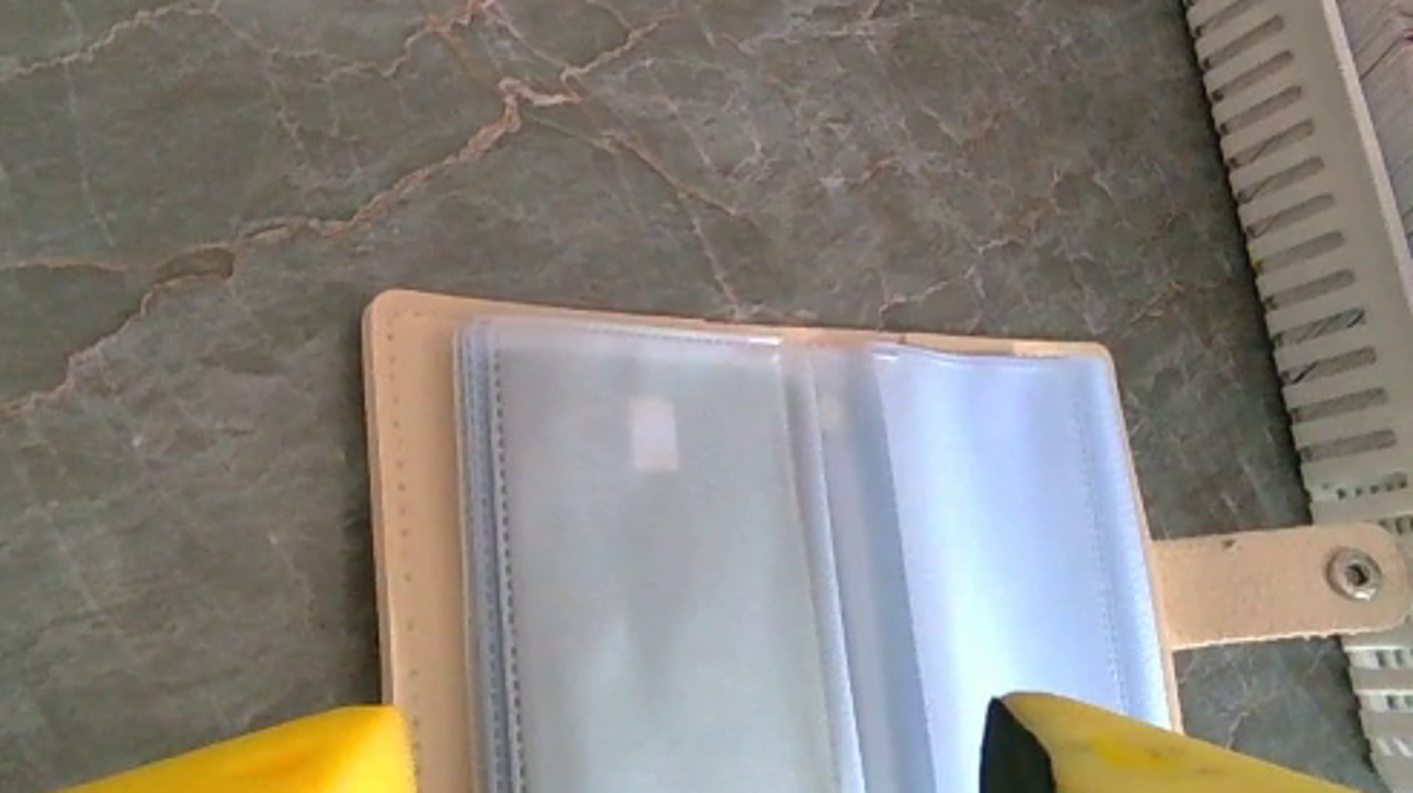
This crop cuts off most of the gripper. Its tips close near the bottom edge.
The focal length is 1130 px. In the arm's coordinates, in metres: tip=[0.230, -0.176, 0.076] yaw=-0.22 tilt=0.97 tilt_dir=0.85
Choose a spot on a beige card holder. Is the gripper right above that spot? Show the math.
Beige card holder: pixel (1296, 581)
Going straight down, the gripper lands at: (424, 759)
Offset right in the image ≈ 0.181 m
Offset up in the image ≈ 0.033 m
Image right, in the arm's axes = (cos(yaw), sin(yaw)) = (cos(-0.22), sin(-0.22)) = (0.976, -0.218)
Image up, in the arm's axes = (-sin(yaw), cos(yaw)) = (0.218, 0.976)
Move = offset right * image right + offset up * image up = 0.181 * (0.976, -0.218) + 0.033 * (0.218, 0.976) = (0.184, -0.007) m
New position = tip + move = (0.230, -0.176) + (0.184, -0.007) = (0.414, -0.183) m
Distance to move = sqrt(0.184^2 + (-0.007)^2) = 0.184 m
Lined up (within 0.02 m)? 0.184 >= 0.02, so no
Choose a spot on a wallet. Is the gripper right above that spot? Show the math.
Wallet: pixel (722, 578)
Going straight down, the gripper lands at: (424, 759)
Offset right in the image ≈ 0.043 m
Offset up in the image ≈ 0.025 m
Image right, in the arm's axes = (cos(yaw), sin(yaw)) = (cos(-0.22), sin(-0.22)) = (0.976, -0.218)
Image up, in the arm's axes = (-sin(yaw), cos(yaw)) = (0.218, 0.976)
Move = offset right * image right + offset up * image up = 0.043 * (0.976, -0.218) + 0.025 * (0.218, 0.976) = (0.047, 0.015) m
New position = tip + move = (0.230, -0.176) + (0.047, 0.015) = (0.277, -0.161) m
Distance to move = sqrt(0.047^2 + 0.015^2) = 0.049 m
Lined up (within 0.02 m)? 0.049 >= 0.02, so no
